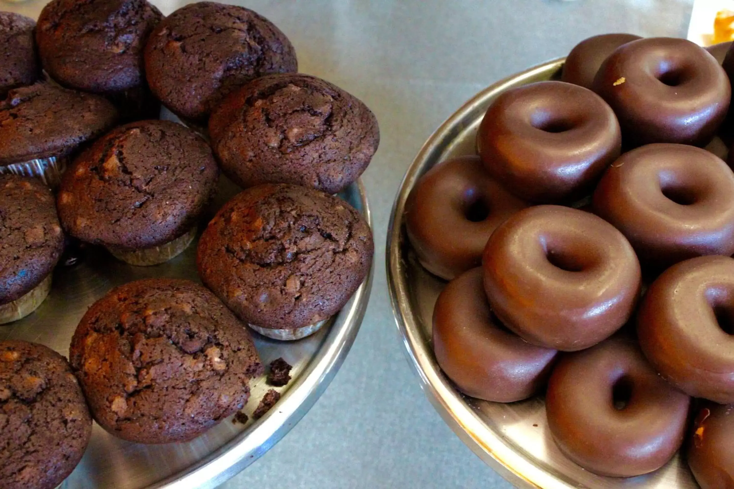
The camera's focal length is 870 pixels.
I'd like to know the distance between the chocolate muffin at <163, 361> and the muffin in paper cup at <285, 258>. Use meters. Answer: 0.073 meters
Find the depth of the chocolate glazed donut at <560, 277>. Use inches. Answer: 14.2 inches
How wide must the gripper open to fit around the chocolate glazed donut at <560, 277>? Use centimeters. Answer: 6.6 centimeters
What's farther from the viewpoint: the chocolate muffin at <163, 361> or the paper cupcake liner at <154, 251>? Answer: The paper cupcake liner
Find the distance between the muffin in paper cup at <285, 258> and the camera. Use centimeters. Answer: 41.1 centimeters
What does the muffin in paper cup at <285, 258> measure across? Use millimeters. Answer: 84 millimeters
